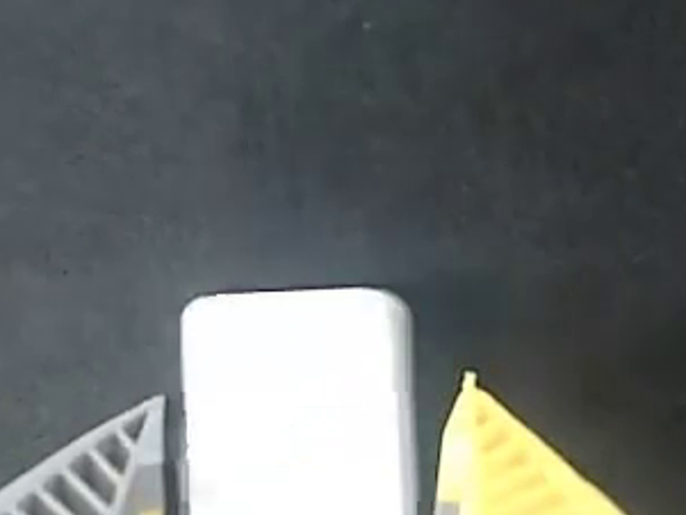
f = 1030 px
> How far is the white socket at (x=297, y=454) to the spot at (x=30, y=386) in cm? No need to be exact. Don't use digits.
Eight centimetres.
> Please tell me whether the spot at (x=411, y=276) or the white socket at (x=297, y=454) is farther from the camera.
The spot at (x=411, y=276).
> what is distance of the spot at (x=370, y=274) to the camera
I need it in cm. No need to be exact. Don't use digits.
Seventeen centimetres.
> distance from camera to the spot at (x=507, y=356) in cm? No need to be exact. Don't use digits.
Sixteen centimetres.
